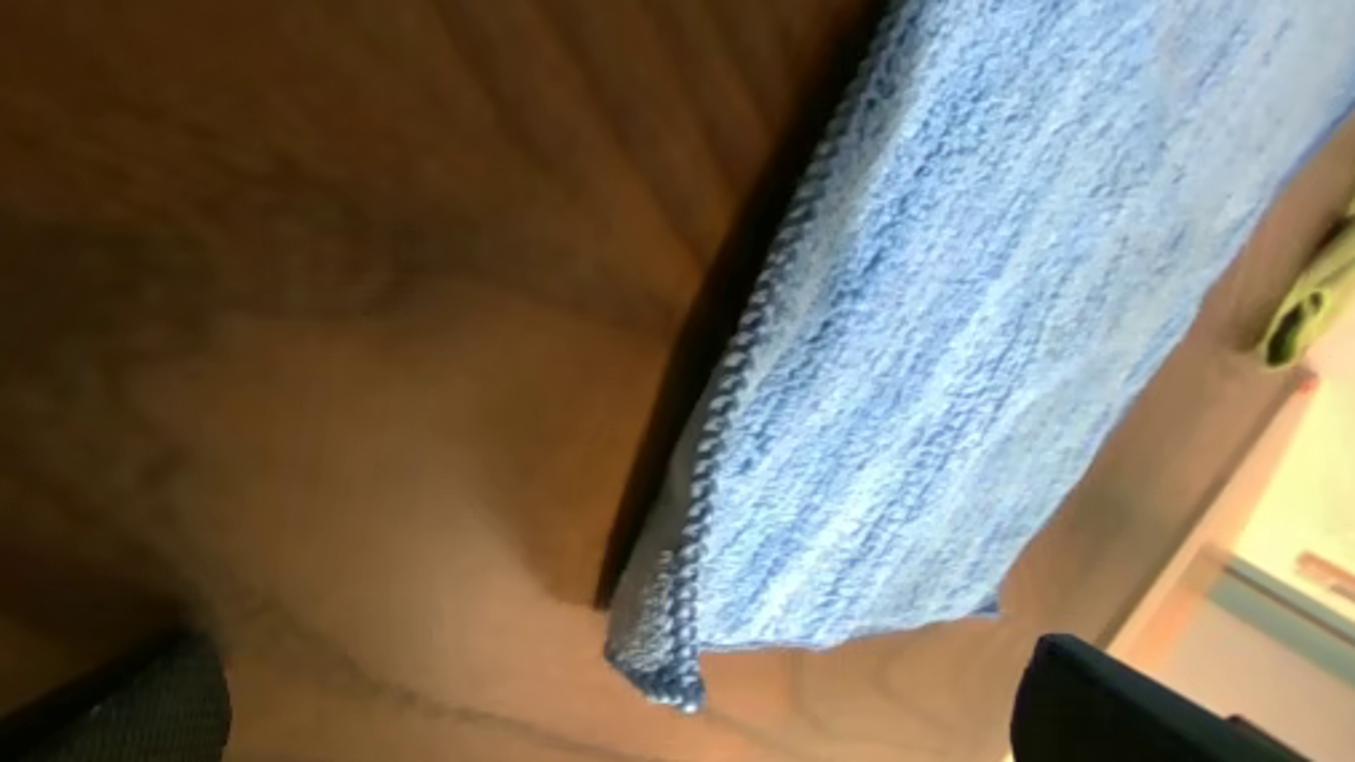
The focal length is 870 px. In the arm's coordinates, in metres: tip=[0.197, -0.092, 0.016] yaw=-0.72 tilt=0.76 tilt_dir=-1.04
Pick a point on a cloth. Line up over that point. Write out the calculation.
Cloth: at (1142, 33)
Where the gripper would land: (435, 507)
Offset right in the picture ≈ 0.175 m
Offset up in the picture ≈ 0.028 m
Picture right, in the arm's axes = (cos(yaw), sin(yaw)) = (cos(-0.72), sin(-0.72)) = (0.752, -0.659)
Picture up, in the arm's axes = (-sin(yaw), cos(yaw)) = (0.659, 0.752)
Move = offset right · picture right + offset up · picture up = 0.175 · (0.752, -0.659) + 0.028 · (0.659, 0.752) = (0.150, -0.094) m
Target = tip + move = (0.197, -0.092) + (0.150, -0.094) = (0.347, -0.186) m
Length of the move = √(0.150² + (-0.094)²) = 0.177 m
Lined up before the move (within 0.02 m)? 0.177 ≥ 0.02, so no
